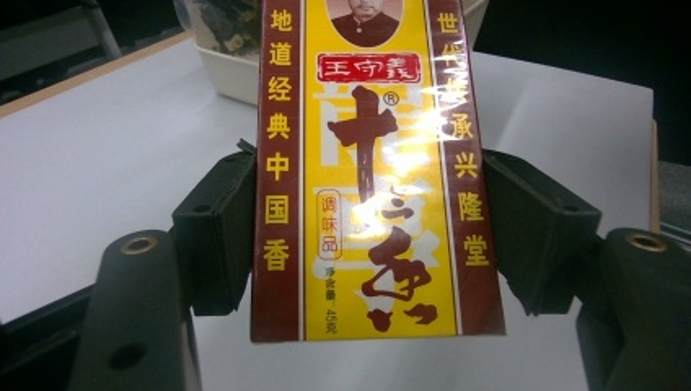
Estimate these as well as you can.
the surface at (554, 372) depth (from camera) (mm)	162
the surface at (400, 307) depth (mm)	75
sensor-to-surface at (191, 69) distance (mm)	394
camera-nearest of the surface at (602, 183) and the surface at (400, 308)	surface at (400, 308)
